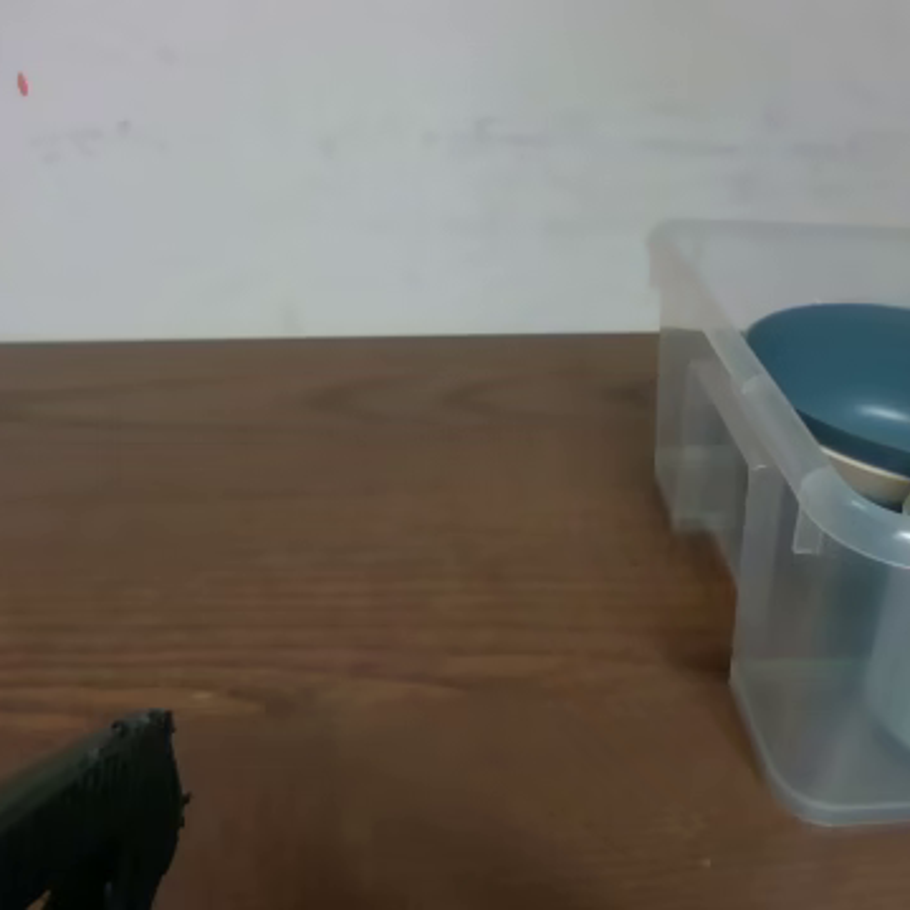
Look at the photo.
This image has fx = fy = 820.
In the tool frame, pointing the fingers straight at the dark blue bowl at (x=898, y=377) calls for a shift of 0.185 meters to the right and 0.084 meters down.
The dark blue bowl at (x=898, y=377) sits 0.399 meters from the gripper's fingertips.
